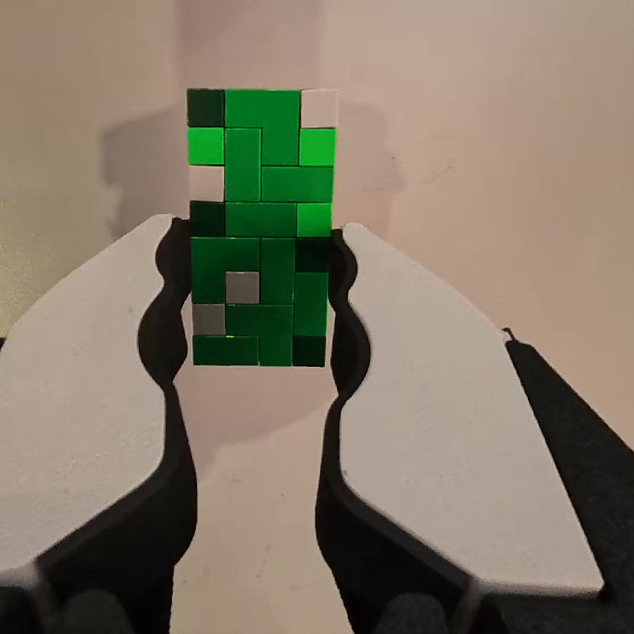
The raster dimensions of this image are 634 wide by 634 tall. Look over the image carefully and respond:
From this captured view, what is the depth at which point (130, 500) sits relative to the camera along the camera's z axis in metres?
0.069

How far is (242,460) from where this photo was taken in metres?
0.256

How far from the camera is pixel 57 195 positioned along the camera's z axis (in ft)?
0.661

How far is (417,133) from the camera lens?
24.7 cm

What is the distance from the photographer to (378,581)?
0.243 feet

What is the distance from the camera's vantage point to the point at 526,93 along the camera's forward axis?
261 mm

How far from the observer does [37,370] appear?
84mm

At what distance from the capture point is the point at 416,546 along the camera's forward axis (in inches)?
2.69

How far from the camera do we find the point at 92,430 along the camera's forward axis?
7.6 centimetres
